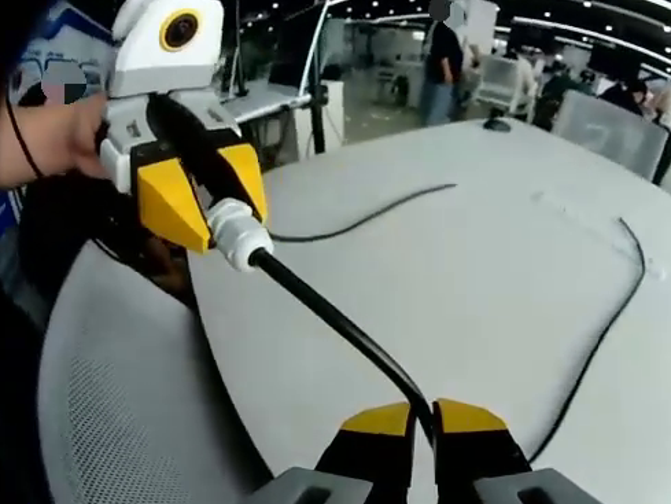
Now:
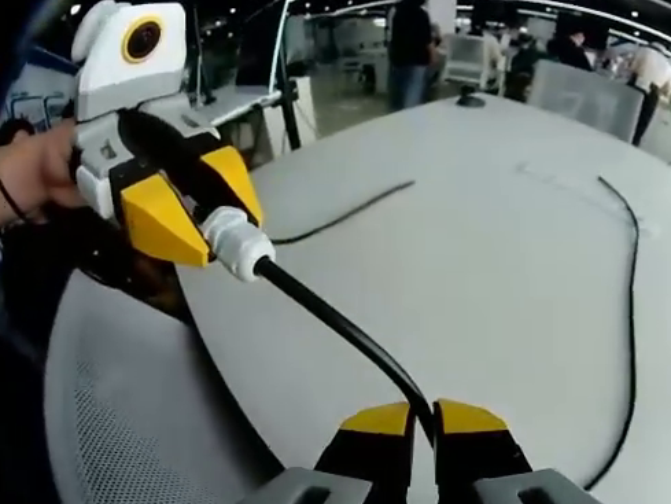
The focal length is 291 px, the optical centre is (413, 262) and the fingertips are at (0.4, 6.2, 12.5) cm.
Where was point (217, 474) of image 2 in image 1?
[209, 476]
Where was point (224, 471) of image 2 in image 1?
[216, 473]
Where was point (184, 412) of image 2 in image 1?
[177, 396]
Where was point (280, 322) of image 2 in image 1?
[280, 320]
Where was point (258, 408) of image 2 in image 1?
[251, 407]
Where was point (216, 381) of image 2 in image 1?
[211, 370]
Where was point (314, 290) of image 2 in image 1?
[318, 292]
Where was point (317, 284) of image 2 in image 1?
[321, 287]
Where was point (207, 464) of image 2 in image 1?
[200, 463]
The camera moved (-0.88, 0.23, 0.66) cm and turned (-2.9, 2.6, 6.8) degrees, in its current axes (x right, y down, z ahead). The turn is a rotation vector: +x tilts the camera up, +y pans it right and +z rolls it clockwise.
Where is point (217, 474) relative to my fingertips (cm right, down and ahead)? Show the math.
Match in image 1: (209, 476)
Lens distortion: too large to triangulate
Depth ≈ 15.6 cm
Right of the camera ≈ -16.9 cm
Down from the camera ≈ 18.4 cm
From the fingertips = (right, down, depth) − fingertips = (-16.9, 18.4, 15.6) − (0.4, 6.2, 12.5) = (-17.3, 12.2, 3.1) cm
Would the fingertips close on that exact spot? no
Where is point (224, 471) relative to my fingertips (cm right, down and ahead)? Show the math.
Match in image 1: (216, 473)
Lens distortion: too large to triangulate
Depth ≈ 16.2 cm
Right of the camera ≈ -16.4 cm
Down from the camera ≈ 18.2 cm
From the fingertips = (right, down, depth) − fingertips = (-16.4, 18.2, 16.2) − (0.4, 6.2, 12.5) = (-16.8, 12.0, 3.7) cm
Would the fingertips close on that exact spot? no
